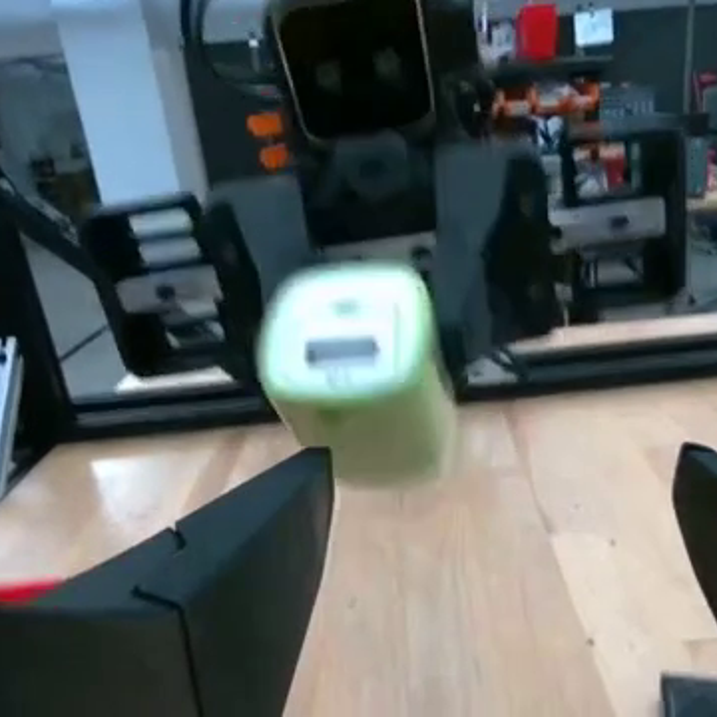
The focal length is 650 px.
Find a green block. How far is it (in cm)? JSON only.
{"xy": [357, 377], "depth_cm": 10.2}
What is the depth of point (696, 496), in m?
0.098
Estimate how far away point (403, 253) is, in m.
0.195
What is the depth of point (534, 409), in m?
0.587
